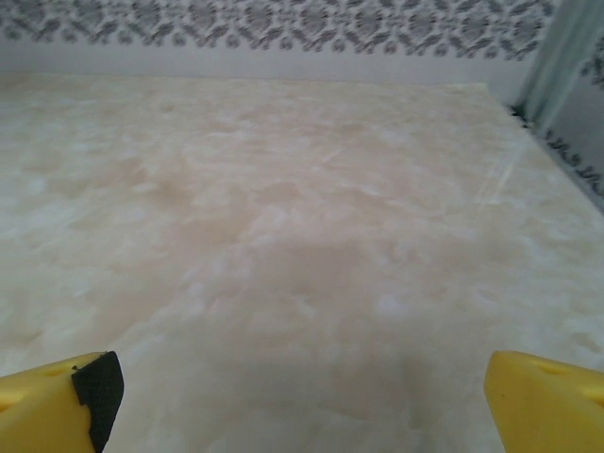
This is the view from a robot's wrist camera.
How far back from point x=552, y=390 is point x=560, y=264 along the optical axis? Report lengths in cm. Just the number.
17.6

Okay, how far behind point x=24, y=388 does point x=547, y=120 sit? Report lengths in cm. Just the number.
37.4

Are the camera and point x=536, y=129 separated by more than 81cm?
nope

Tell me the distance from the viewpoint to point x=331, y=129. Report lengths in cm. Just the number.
36.2

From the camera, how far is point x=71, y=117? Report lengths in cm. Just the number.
35.6

